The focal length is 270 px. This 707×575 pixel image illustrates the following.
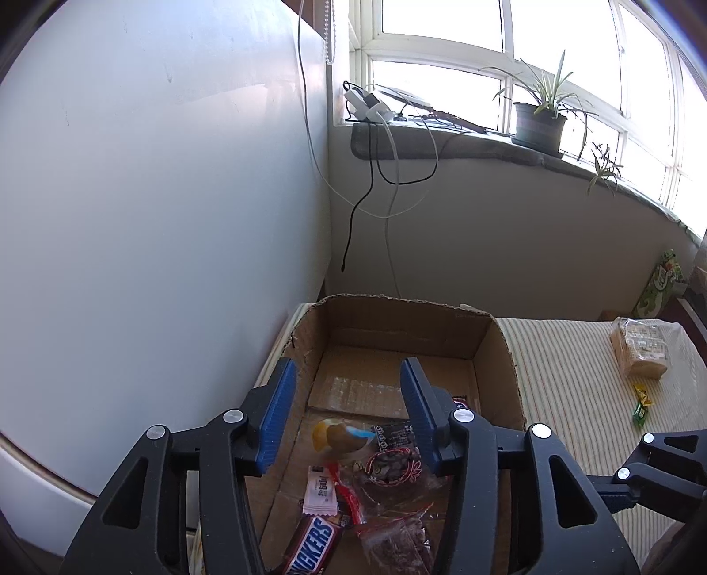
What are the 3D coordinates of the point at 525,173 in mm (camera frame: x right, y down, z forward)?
(393, -267, 466)

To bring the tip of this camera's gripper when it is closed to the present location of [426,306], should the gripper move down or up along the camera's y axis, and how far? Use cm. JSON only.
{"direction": "up", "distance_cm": 2.4}

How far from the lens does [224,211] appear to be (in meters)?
0.19

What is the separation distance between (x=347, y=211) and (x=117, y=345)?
1.723 feet

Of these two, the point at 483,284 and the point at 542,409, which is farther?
the point at 483,284

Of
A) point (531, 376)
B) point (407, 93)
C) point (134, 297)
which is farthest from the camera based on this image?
point (407, 93)

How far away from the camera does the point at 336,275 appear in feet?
2.17

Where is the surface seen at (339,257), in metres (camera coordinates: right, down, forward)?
(-0.022, -0.085, 0.633)

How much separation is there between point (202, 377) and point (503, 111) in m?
1.48

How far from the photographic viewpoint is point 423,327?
249mm

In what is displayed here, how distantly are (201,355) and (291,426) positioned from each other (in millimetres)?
87

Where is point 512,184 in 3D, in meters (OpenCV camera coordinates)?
(0.362, -0.242, 0.485)

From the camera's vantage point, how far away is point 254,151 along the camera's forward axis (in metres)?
0.22

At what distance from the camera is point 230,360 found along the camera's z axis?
21.5cm

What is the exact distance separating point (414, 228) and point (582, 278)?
550 millimetres

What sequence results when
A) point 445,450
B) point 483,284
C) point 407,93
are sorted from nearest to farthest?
point 445,450, point 483,284, point 407,93

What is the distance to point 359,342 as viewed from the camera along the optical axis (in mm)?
270

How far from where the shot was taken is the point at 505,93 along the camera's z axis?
87.4 centimetres

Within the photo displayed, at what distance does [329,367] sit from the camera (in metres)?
0.25

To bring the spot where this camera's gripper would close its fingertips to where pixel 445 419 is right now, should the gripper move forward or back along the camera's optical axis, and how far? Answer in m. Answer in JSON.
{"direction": "back", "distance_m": 0.055}

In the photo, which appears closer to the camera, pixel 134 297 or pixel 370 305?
pixel 134 297

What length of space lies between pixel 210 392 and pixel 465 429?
0.601 ft

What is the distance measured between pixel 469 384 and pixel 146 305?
0.866 ft

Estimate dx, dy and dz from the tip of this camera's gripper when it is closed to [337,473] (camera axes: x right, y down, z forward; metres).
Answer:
(-0.007, 0.089, 0.027)

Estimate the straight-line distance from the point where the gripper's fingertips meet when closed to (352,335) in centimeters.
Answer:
13.9

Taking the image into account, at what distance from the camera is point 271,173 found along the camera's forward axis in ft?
0.87

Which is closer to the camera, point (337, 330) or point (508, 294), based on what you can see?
point (337, 330)
